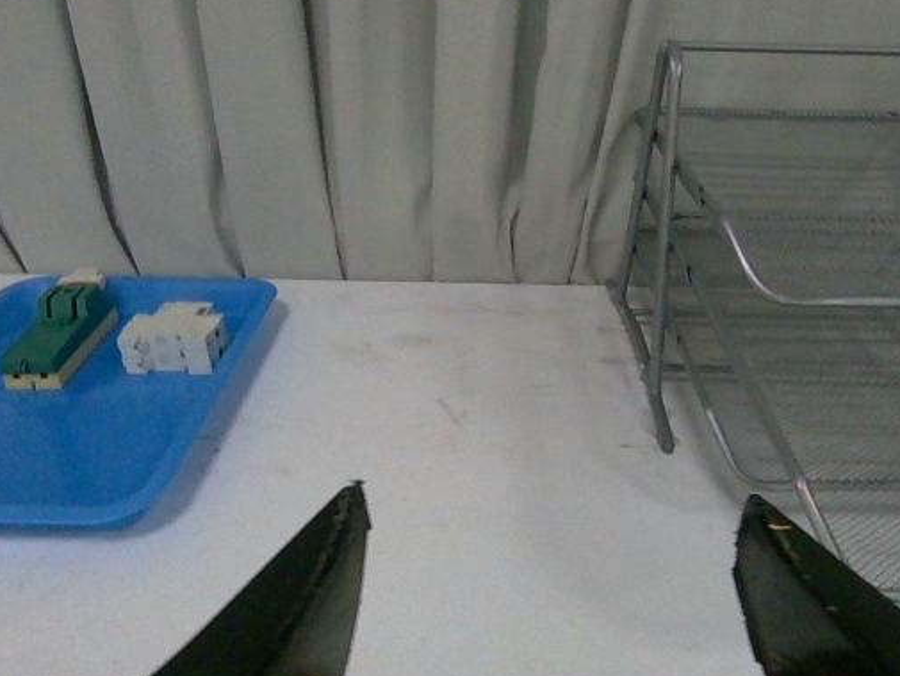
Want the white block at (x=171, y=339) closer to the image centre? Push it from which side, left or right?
left
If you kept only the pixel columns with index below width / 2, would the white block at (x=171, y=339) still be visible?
yes
